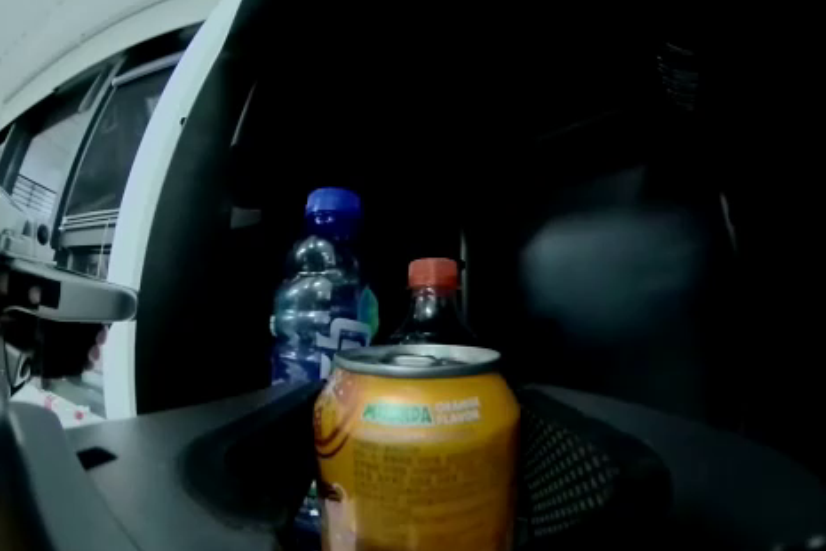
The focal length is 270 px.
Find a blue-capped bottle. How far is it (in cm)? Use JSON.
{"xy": [324, 304], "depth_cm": 13.9}
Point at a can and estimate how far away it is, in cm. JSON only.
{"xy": [414, 427], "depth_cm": 6.0}
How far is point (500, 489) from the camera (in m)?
0.063
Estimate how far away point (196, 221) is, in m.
0.151
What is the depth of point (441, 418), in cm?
6.1
